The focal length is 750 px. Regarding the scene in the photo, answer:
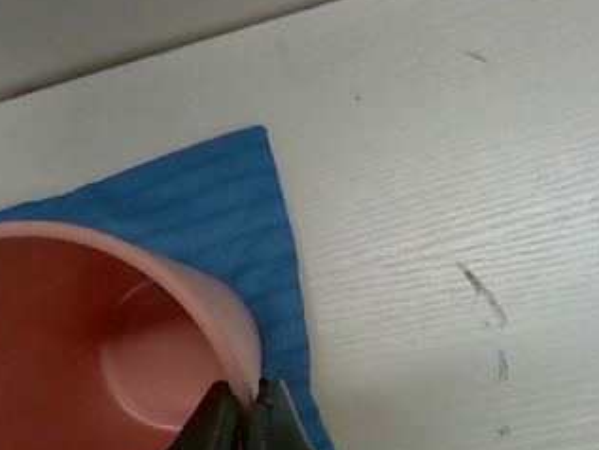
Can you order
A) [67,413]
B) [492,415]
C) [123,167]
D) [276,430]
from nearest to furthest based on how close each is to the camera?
[276,430] → [67,413] → [492,415] → [123,167]

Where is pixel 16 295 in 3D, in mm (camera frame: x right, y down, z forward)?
(-67, 17, 174)

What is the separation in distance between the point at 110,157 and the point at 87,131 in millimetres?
14

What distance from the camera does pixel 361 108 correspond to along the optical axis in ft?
0.930

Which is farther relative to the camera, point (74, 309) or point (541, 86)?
point (541, 86)

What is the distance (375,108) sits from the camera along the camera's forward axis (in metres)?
0.283

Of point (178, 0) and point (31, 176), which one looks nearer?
point (178, 0)

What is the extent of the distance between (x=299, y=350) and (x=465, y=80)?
0.115 m

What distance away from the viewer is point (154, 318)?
0.235m

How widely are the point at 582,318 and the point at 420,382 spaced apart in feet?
0.199

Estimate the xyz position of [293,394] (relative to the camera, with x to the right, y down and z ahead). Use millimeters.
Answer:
(-2, 61, 265)

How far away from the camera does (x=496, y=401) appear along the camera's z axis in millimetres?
261

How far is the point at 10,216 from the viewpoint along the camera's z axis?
29.5 cm

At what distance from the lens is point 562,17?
0.911ft

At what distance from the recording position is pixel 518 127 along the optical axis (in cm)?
27.4

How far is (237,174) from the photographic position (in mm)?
281

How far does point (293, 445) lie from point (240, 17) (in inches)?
8.48

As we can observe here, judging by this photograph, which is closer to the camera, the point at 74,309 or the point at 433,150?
the point at 74,309

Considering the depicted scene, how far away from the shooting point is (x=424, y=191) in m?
0.276

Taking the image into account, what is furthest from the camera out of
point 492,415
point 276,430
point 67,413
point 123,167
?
point 123,167

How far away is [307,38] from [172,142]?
6.4 centimetres

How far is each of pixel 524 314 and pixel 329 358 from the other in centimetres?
7.1

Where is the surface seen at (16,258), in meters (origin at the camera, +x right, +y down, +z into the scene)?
(-0.061, 0.007, 0.158)
